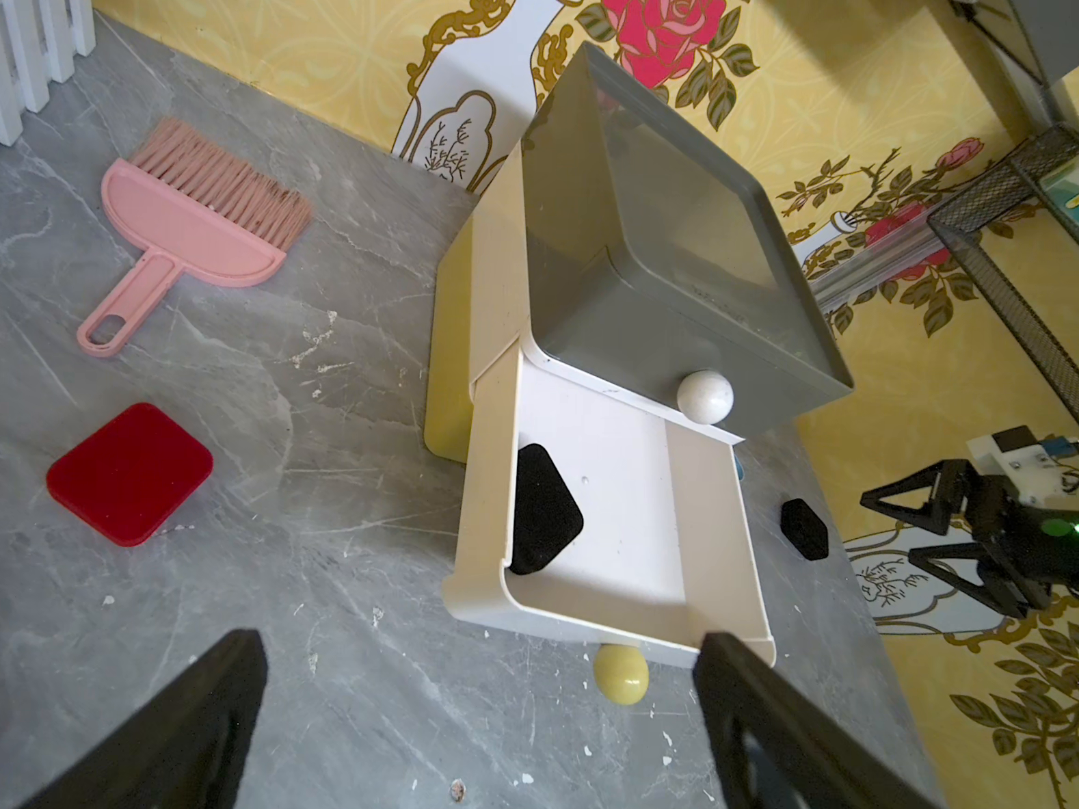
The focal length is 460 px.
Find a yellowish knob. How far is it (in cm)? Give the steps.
Position in the image: (621, 668)
Edges: (594, 674), (648, 674)
Size in pixels = 648 − 594 = 54 px
Real size ≈ 2.8 cm
Depth = focal length × real size ÷ size in pixels = 460 × 2.8 ÷ 54 = 23.9 cm
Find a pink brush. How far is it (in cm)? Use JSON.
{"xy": [215, 220], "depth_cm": 34.3}
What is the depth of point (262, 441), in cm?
30.5
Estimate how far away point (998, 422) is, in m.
0.598
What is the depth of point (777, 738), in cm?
6.9
